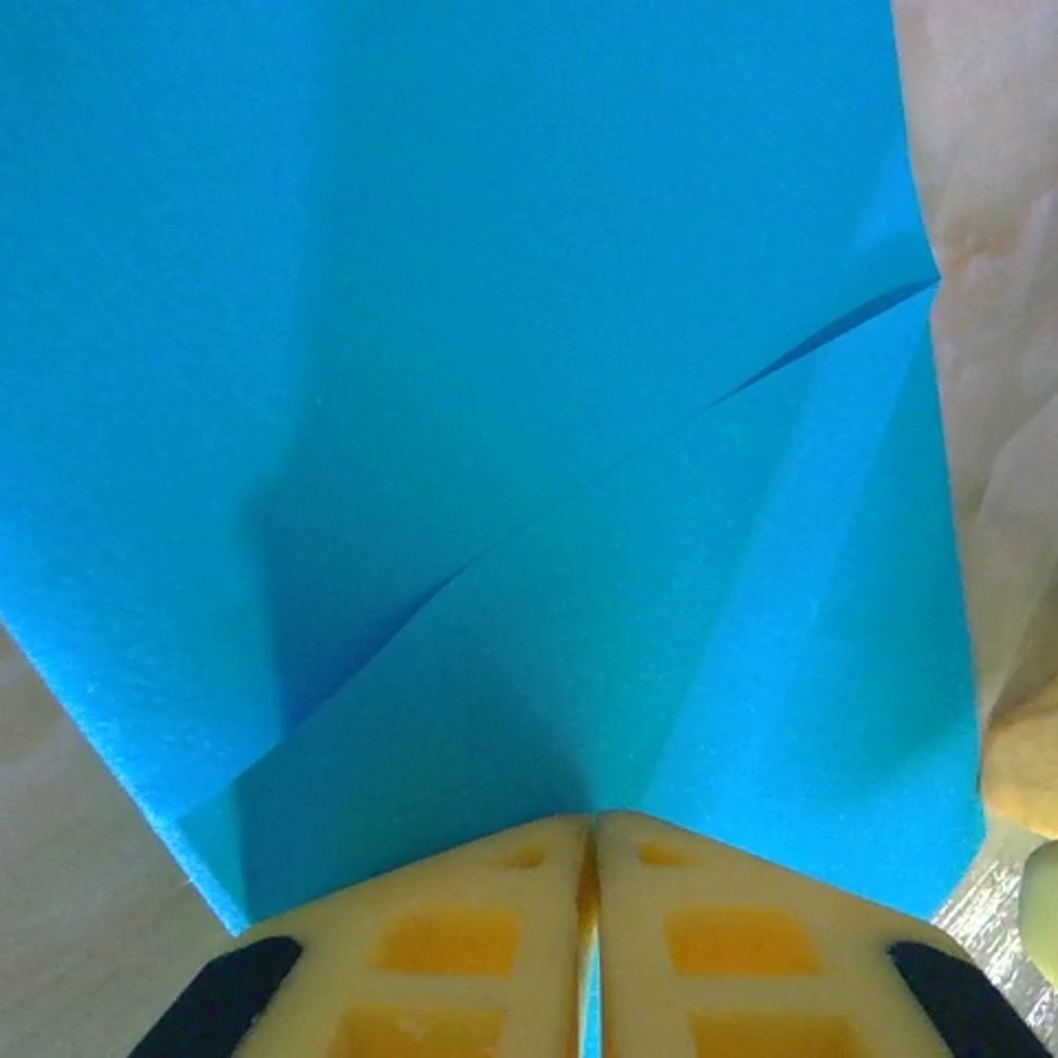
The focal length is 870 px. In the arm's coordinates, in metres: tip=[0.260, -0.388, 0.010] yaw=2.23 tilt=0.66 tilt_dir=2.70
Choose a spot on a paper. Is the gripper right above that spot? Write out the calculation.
Paper: pixel (316, 336)
Where the gripper would land: (587, 799)
Error right in the image ≈ -0.028 m
Error up in the image ≈ 0.050 m
Image right, in the arm's axes = (cos(yaw), sin(yaw)) = (cos(2.23), sin(2.23)) = (-0.612, 0.790)
Image up, in the arm's axes = (-sin(yaw), cos(yaw)) = (-0.790, -0.612)
Move = error right * image right + error up * image up = -0.028 * (-0.612, 0.790) + 0.050 * (-0.790, -0.612) = (-0.022, -0.053) m
New position = tip + move = (0.260, -0.388) + (-0.022, -0.053) = (0.238, -0.441) m
Distance to move = sqrt((-0.022)^2 + (-0.053)^2) = 0.057 m
Lined up (within 0.02 m)? 0.057 >= 0.02, so no
